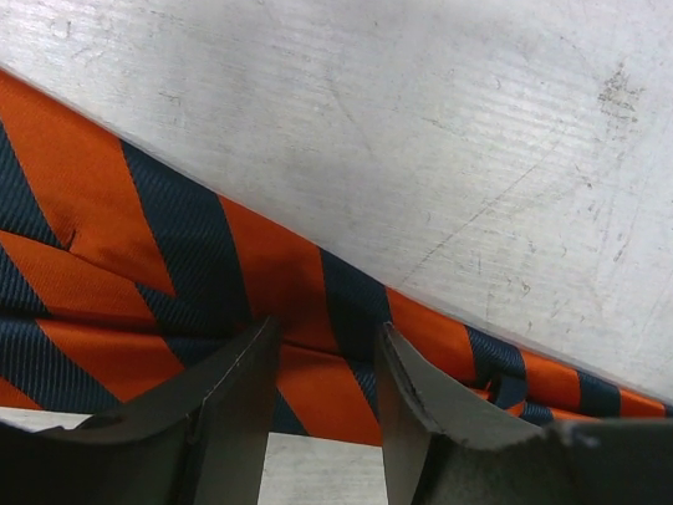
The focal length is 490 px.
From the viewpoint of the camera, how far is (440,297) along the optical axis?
0.539ft

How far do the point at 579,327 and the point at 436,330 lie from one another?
0.203 ft

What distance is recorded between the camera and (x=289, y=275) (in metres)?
0.15

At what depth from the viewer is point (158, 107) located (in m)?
0.12

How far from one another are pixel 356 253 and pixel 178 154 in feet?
0.19

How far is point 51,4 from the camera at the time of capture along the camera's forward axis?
110 mm

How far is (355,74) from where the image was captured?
131mm

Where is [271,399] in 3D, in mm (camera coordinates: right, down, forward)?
(-19, 43, 141)

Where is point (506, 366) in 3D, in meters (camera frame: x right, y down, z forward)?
(0.063, 0.042, 0.179)

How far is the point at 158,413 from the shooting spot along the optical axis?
7.7 centimetres

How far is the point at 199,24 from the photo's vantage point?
118 mm

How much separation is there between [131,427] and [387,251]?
0.325 ft

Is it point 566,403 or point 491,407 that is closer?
point 491,407

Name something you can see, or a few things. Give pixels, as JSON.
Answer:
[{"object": "tie", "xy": [133, 246]}]

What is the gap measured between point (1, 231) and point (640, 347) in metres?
0.23

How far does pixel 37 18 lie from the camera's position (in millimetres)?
110

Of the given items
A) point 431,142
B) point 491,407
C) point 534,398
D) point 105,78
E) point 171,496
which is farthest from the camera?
point 534,398
